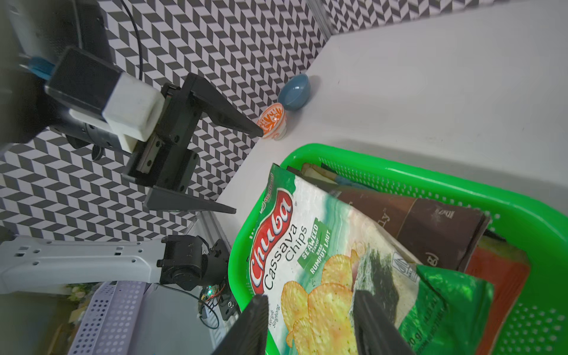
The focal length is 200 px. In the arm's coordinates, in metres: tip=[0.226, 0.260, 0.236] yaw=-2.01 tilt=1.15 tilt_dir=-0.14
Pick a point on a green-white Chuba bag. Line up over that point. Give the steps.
Green-white Chuba bag: at (307, 255)
Where the gripper would land: (397, 318)
Offset right in the picture ≈ -0.056 m
Offset up in the picture ≈ 0.052 m
Picture right, in the arm's axes = (cos(yaw), sin(yaw)) = (cos(-2.01), sin(-2.01)) = (-0.425, -0.905)
Picture up, in the arm's axes = (-sin(yaw), cos(yaw)) = (0.905, -0.425)
Move = offset right * picture right + offset up * picture up = -0.056 * (-0.425, -0.905) + 0.052 * (0.905, -0.425) = (0.071, 0.029) m
New position = tip + move = (0.226, 0.260) + (0.071, 0.029) = (0.297, 0.289) m
Length of the move = sqrt(0.071^2 + 0.029^2) = 0.077 m
Lined up already (within 0.02 m)? 0.077 >= 0.02, so no
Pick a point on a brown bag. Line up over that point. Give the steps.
Brown bag: at (430, 228)
Where the gripper would land: (397, 318)
Offset right in the picture ≈ 0.064 m
Offset up in the picture ≈ 0.058 m
Picture right, in the arm's axes = (cos(yaw), sin(yaw)) = (cos(-2.01), sin(-2.01)) = (-0.425, -0.905)
Picture up, in the arm's axes = (-sin(yaw), cos(yaw)) = (0.905, -0.425)
Move = offset right * picture right + offset up * picture up = 0.064 * (-0.425, -0.905) + 0.058 * (0.905, -0.425) = (0.025, -0.083) m
New position = tip + move = (0.226, 0.260) + (0.025, -0.083) = (0.251, 0.177) m
Length of the move = sqrt(0.025^2 + (-0.083)^2) = 0.087 m
Lined up already (within 0.02 m)? 0.087 >= 0.02, so no
